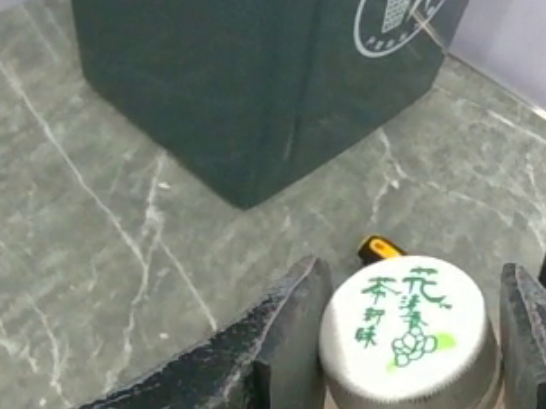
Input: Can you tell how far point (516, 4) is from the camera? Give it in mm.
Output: about 789 mm
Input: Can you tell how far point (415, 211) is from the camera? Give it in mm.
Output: about 672 mm
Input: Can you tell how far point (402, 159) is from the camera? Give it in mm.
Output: about 711 mm
